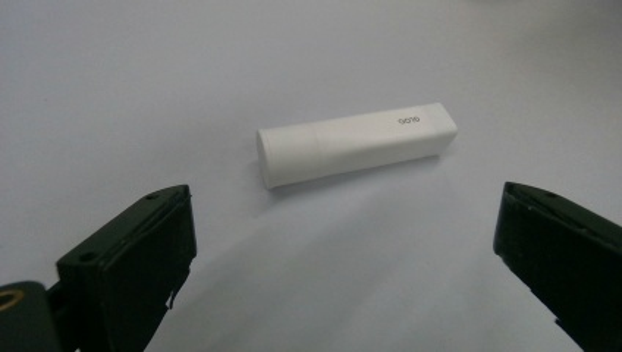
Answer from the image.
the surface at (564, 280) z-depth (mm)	67
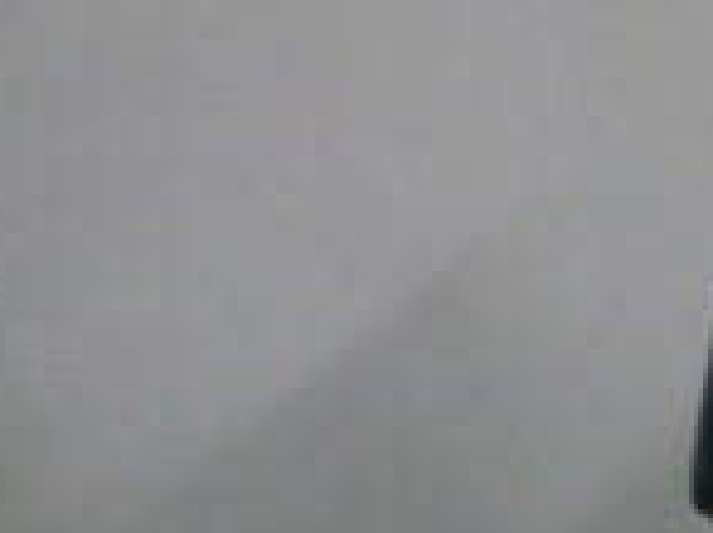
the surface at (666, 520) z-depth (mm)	131
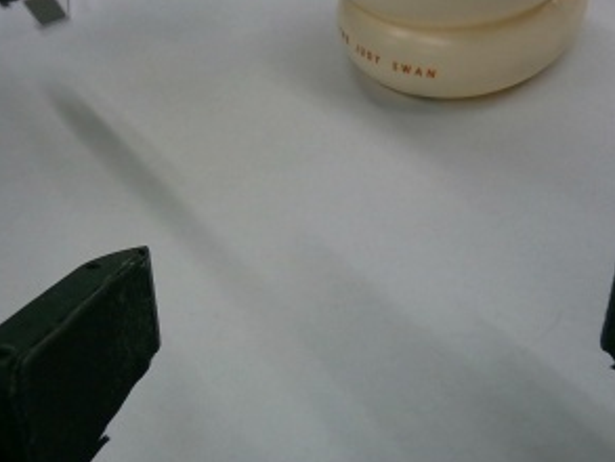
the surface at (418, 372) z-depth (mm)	129
